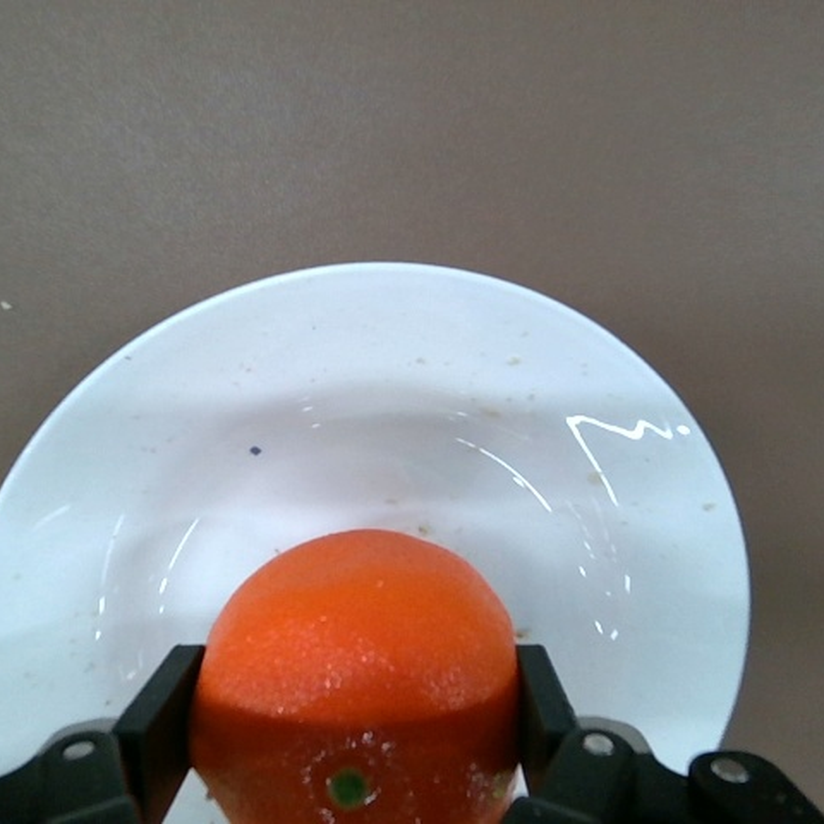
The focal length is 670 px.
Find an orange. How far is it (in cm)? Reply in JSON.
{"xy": [354, 699], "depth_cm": 12.2}
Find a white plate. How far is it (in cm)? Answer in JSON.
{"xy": [450, 407], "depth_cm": 20.4}
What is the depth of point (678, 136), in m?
0.211
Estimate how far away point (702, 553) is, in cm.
21.8
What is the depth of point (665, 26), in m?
0.205
